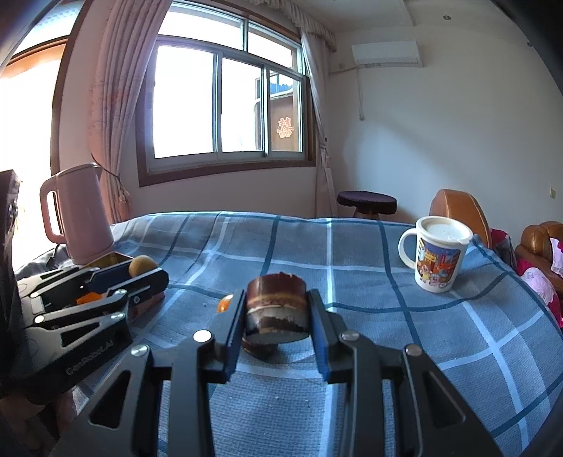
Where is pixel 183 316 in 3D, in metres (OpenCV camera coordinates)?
(-0.114, 0.095, 0.238)

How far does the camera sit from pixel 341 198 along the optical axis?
79.97 inches

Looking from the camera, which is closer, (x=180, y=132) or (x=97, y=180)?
(x=97, y=180)

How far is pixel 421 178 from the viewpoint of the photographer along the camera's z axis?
186.1 cm

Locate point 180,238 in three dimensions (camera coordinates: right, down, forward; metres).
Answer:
(-0.200, -0.005, 0.426)

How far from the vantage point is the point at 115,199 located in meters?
0.878

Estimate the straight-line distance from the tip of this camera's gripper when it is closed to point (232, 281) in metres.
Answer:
0.200

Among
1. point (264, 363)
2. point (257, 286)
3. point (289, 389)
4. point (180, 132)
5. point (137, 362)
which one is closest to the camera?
point (137, 362)

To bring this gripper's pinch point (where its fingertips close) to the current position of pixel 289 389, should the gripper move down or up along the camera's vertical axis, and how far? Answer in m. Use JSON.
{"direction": "down", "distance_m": 0.091}

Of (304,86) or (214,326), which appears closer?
(214,326)

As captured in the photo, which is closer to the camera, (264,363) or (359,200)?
(264,363)

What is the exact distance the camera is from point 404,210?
2102mm

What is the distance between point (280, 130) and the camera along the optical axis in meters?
2.033

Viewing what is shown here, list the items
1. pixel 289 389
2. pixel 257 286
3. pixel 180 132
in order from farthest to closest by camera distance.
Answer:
pixel 180 132
pixel 289 389
pixel 257 286

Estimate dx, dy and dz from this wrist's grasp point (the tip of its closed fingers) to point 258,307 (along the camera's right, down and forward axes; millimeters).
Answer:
(-9, -5, -30)

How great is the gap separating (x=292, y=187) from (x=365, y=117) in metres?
1.244

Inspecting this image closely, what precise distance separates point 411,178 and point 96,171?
253.3 cm

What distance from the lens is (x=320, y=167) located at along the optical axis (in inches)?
91.98

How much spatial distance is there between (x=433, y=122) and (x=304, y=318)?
252.6 cm

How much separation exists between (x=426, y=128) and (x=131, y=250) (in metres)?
2.568

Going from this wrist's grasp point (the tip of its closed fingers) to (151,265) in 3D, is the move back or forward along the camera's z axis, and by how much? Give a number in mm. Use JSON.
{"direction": "forward", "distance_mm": 22}

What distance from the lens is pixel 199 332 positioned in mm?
77

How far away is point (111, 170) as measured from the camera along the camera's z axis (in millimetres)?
816

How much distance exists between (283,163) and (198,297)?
1.855 meters

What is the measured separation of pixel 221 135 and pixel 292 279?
63.65 inches

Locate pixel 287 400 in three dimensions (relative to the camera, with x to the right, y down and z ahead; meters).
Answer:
(0.011, 0.131, 0.141)

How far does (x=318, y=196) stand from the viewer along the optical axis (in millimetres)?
2460
